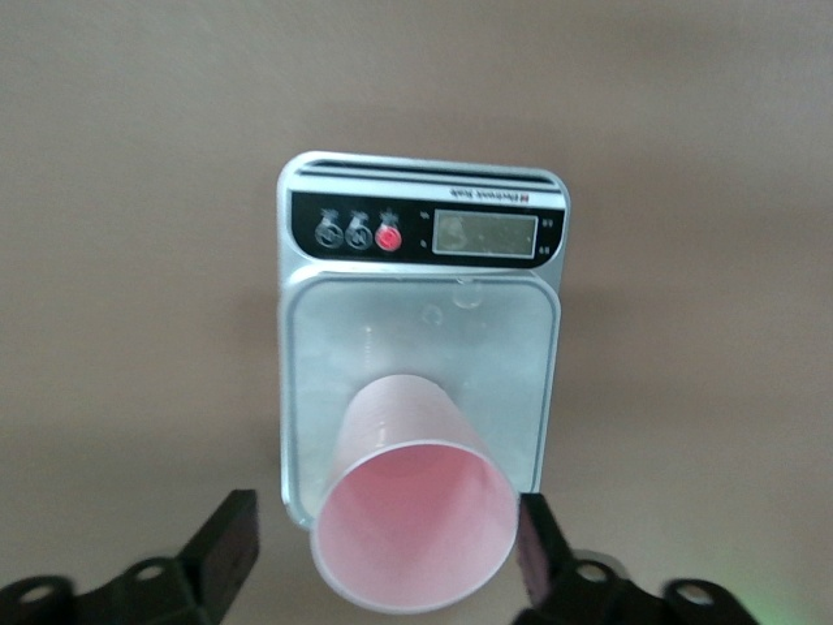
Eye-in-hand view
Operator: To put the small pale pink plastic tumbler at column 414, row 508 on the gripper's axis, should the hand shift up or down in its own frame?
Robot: Down
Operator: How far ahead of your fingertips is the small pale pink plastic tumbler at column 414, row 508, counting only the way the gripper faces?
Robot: Approximately 73 millimetres
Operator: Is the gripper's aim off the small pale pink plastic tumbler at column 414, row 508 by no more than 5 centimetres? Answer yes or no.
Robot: Yes
